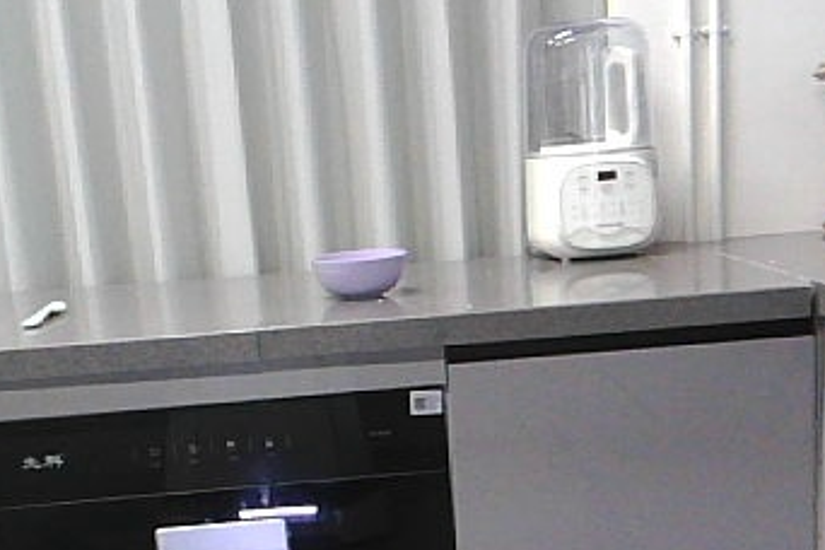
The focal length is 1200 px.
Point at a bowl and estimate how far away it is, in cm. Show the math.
Location: (358, 273)
Opposite edges: (317, 277), (401, 271)
Apparent size = √((401 - 317)² + (277 - 271)²) = 84 px
True size ≈ 11.4 cm
Distance = focal length × true size / apparent size = 1200 × 11.4 / 84 = 162.9 cm
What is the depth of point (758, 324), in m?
1.482
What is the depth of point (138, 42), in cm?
196.1
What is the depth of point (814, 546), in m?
1.553
